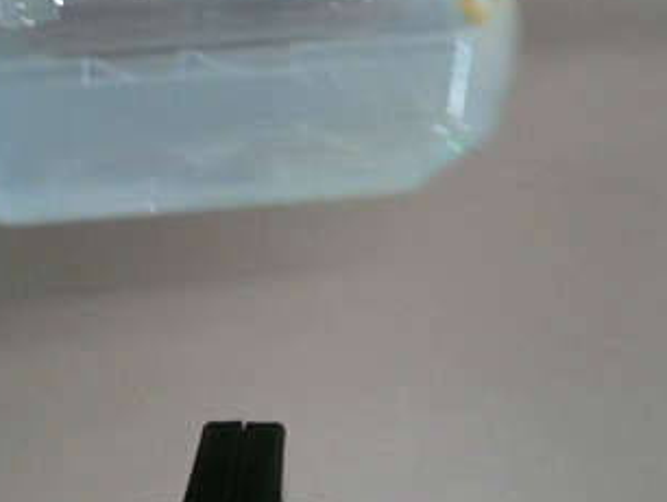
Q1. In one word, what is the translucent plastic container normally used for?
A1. Storage

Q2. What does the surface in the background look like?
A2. A plain, greyish-beige surface.

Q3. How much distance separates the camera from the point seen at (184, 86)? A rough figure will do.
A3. Around 12 cm.

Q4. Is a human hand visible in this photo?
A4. No, none is visible.

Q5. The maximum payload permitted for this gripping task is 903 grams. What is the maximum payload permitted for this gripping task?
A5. The maximum permitted payload is 903 grams.

